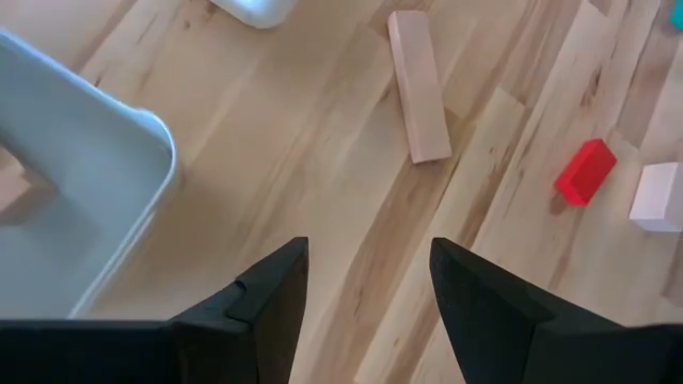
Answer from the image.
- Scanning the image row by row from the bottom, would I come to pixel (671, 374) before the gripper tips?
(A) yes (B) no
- A
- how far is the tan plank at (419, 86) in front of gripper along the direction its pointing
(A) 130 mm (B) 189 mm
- B
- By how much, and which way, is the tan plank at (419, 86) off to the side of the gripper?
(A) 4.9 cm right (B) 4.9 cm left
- A
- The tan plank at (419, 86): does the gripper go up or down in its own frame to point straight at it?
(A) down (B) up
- B
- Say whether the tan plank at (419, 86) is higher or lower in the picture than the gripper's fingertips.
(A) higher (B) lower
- A
